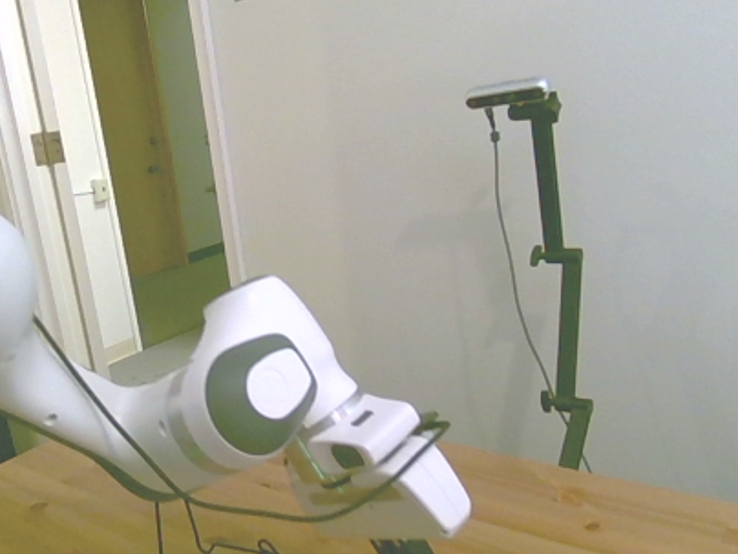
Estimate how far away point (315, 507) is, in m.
0.696
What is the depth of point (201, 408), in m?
0.525
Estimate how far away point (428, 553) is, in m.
0.637
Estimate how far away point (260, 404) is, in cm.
52.8
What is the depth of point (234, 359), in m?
0.537
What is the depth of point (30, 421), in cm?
54.7
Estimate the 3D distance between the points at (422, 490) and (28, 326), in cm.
31.4
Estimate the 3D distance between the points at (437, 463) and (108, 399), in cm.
26.9
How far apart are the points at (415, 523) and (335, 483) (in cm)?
7.6
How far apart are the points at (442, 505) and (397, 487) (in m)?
0.040
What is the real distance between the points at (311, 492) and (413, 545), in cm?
11.1
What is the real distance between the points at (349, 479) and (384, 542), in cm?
7.9
